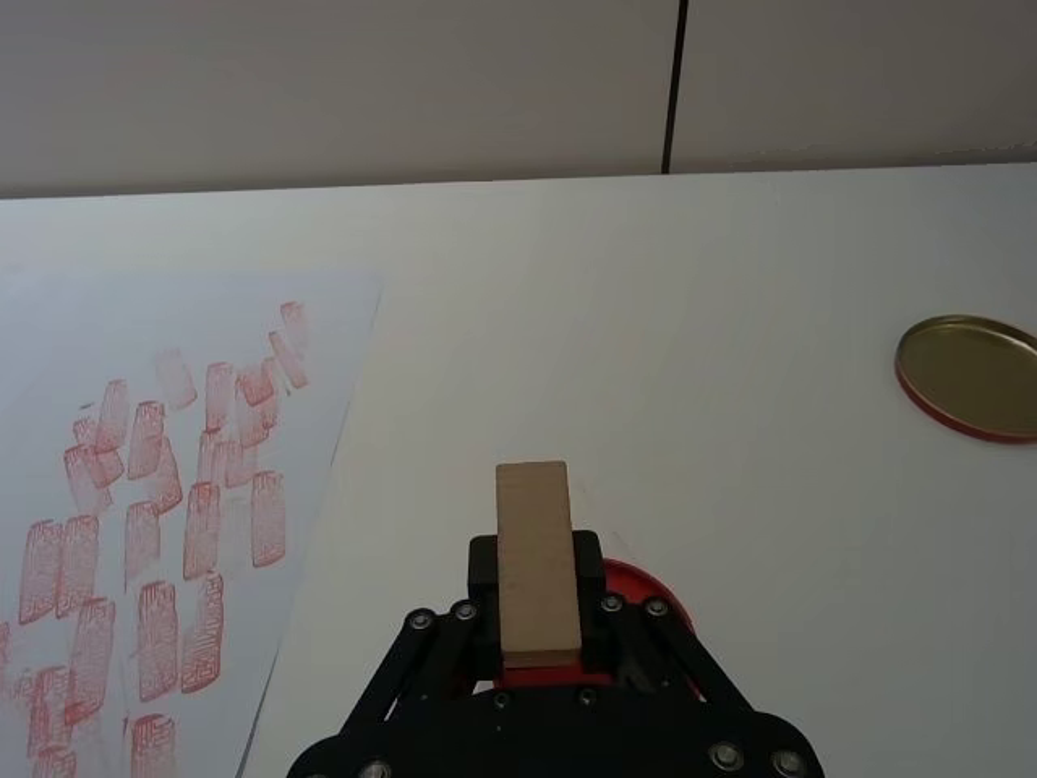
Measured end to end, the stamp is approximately five centimetres.
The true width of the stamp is two centimetres.
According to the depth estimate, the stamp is fifteen centimetres from the camera.
